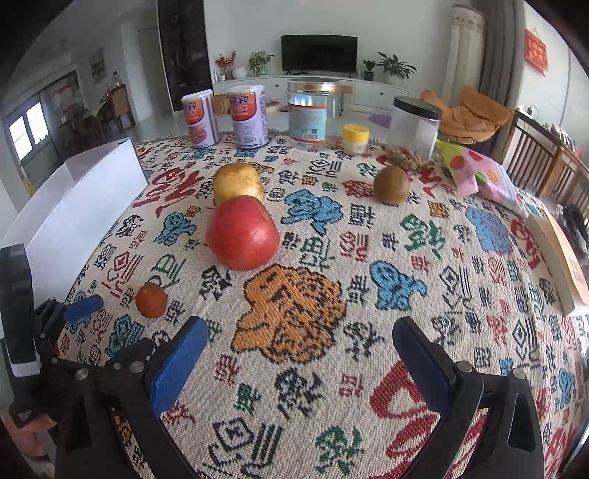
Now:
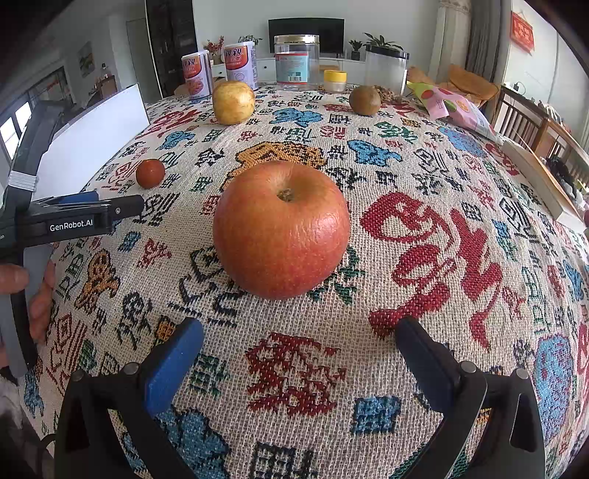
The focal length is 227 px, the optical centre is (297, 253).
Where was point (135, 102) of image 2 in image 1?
[128, 163]
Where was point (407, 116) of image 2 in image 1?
[434, 196]
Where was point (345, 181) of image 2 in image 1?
[362, 344]
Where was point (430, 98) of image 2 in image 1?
[460, 170]
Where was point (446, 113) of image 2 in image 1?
[476, 189]
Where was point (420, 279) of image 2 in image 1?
[409, 450]
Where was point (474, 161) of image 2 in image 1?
[499, 265]
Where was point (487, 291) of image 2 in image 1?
[466, 444]
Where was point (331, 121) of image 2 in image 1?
[352, 219]
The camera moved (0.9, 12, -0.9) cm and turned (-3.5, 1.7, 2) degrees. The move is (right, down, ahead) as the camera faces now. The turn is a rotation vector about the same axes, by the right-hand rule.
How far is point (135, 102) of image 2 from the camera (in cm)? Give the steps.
In image 1: (128, 163)
Lens distortion: too large to triangulate
Depth by eye: about 26.1 cm
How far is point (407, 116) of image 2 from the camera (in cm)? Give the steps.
In image 1: (434, 196)
Lens distortion: too large to triangulate
Depth by eye: about 30.0 cm
